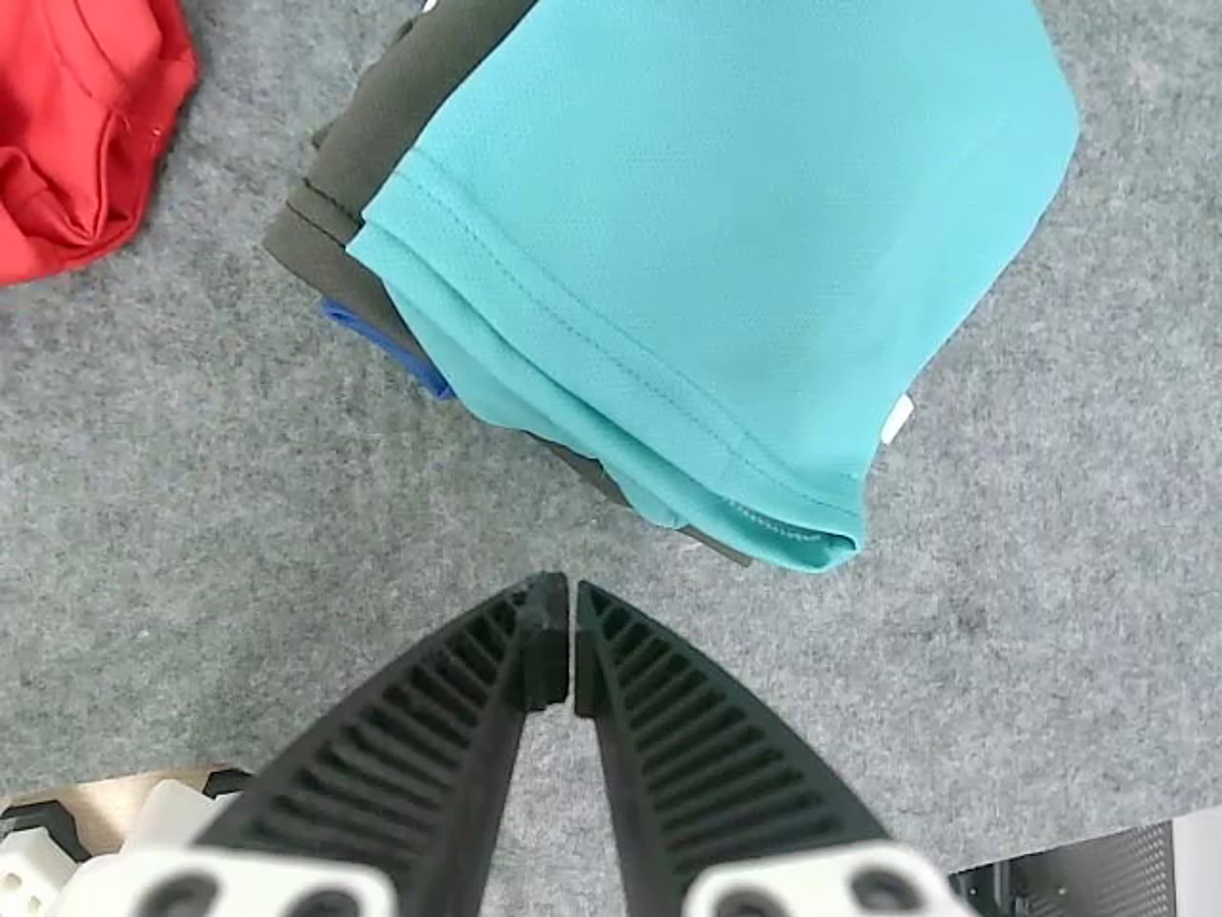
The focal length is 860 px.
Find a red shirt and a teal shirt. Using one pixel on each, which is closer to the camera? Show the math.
Red shirt: at (96, 71), depth ≈ 21.9 cm
Teal shirt: at (690, 230), depth ≈ 19.6 cm
Depths: 19.6 < 21.9
Answer: teal shirt
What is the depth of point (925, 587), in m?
0.321
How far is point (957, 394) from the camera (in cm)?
31.6
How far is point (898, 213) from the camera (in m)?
0.210
